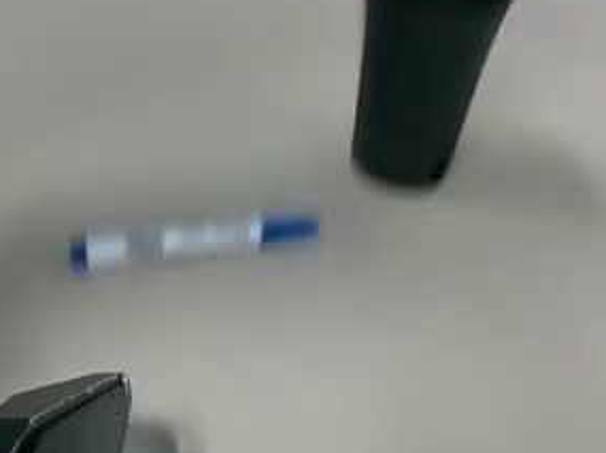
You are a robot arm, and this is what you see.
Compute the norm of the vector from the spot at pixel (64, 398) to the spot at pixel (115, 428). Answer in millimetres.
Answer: 14
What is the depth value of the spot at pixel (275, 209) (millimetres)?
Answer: 456
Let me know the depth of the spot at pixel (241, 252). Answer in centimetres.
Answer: 42.6
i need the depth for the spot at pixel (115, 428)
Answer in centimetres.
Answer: 9.9
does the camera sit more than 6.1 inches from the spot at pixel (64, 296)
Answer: yes
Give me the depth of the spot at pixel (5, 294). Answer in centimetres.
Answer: 37.6
